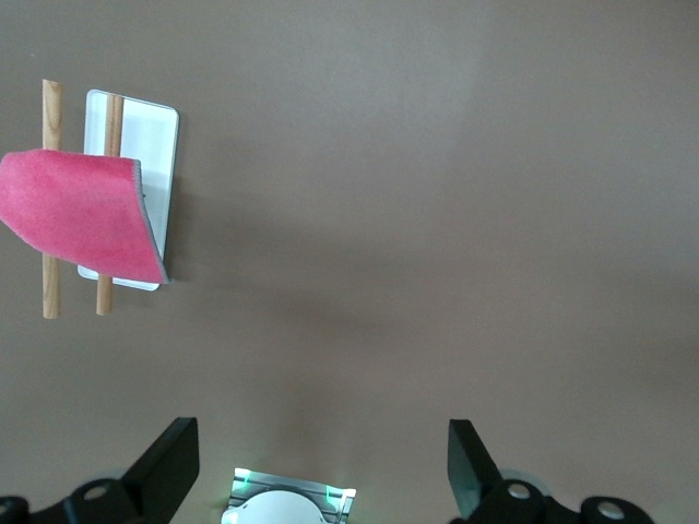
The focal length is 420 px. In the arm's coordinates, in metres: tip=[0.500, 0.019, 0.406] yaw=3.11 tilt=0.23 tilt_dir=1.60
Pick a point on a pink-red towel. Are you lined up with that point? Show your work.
Pink-red towel: pixel (73, 204)
Spot straight below the gripper: (339, 216)
Error right in the picture ~ -0.255 m
Error up in the picture ~ 0.046 m
Picture right, in the arm's axes = (cos(yaw), sin(yaw)) = (cos(3.11), sin(3.11)) = (-1.000, 0.032)
Picture up, in the arm's axes = (-sin(yaw), cos(yaw)) = (-0.032, -1.000)
Move = error right * picture right + error up * picture up = -0.255 * (-1.000, 0.032) + 0.046 * (-0.032, -1.000) = (0.254, -0.054) m
Goal = tip + move = (0.500, 0.019) + (0.254, -0.054) = (0.754, -0.035) m
Distance to move = sqrt(0.254**2 + (-0.054)**2) = 0.260 m
Lined up (within 0.02 m)? 0.260 >= 0.02, so no
